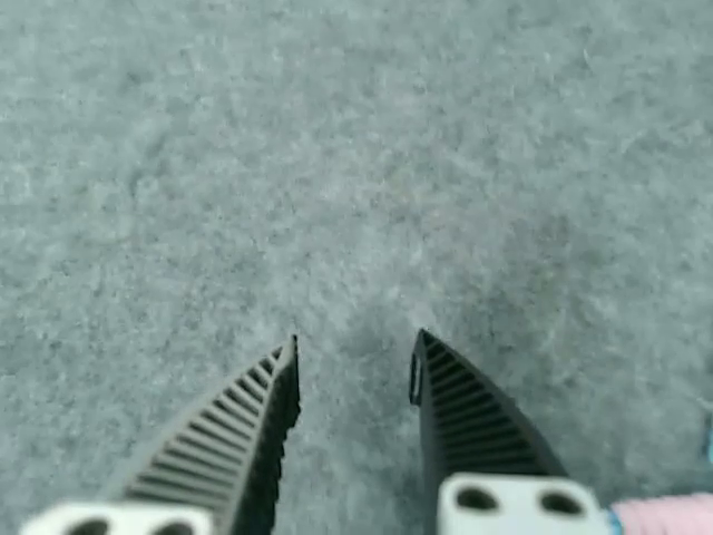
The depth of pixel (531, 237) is 0.202 m.
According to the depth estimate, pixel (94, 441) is 0.177 m from the camera.
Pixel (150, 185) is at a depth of 0.220 m.
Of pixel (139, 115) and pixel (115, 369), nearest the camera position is pixel (115, 369).
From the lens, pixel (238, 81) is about 0.243 m away.
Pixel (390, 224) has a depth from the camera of 0.207 m.
